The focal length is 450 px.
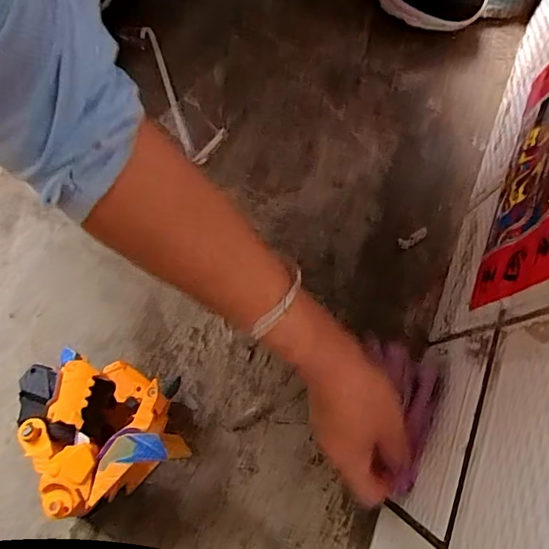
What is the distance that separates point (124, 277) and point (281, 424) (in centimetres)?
20.5

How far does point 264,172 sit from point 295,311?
8.93 inches

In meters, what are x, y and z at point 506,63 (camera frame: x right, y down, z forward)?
(0.260, -0.236, 0.510)

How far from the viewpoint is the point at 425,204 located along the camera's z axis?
46.5 cm

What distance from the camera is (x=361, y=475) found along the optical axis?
319 millimetres

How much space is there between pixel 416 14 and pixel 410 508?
484mm

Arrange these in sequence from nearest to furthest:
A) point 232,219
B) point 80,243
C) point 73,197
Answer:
1. point 73,197
2. point 232,219
3. point 80,243

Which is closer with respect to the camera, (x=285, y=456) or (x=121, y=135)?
(x=121, y=135)

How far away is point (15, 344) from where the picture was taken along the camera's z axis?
42.2cm

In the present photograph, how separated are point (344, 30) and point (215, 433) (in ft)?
1.50

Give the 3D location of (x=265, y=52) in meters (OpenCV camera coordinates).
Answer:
(-0.010, -0.251, 0.515)

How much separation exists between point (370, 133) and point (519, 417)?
0.34 m

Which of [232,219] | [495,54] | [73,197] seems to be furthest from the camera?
[495,54]

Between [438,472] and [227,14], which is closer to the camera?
[438,472]

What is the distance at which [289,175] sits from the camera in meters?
0.47

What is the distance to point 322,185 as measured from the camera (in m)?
0.47

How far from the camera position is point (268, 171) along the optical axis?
47.4 centimetres

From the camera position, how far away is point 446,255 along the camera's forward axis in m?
0.45

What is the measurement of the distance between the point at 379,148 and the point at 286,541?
38.9 centimetres

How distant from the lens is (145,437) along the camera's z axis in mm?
337

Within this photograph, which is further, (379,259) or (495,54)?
(495,54)

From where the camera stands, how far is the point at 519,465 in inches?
8.68

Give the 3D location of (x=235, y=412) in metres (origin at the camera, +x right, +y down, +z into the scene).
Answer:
(-0.035, 0.125, 0.411)
